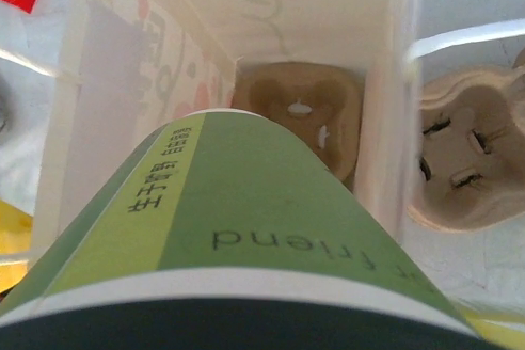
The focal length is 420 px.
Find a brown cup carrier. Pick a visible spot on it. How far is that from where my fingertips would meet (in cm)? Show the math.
Where the fingertips would meet: pixel (220, 329), depth ≈ 9.3 cm
Brown cup carrier: pixel (490, 161), depth ≈ 31.4 cm
Forward = object depth − fingertip depth = 31.4 − 9.3 = 22.1 cm
Right of the fingertips ≈ 20.7 cm
Down from the fingertips ≈ -4.2 cm
Straight-line distance = √(forward² + right² + down²) = √(22.1² + 20.7² + (-4.2)²) = 30.6 cm
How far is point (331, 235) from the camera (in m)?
0.07
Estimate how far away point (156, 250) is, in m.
0.06
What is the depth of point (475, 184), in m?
0.31
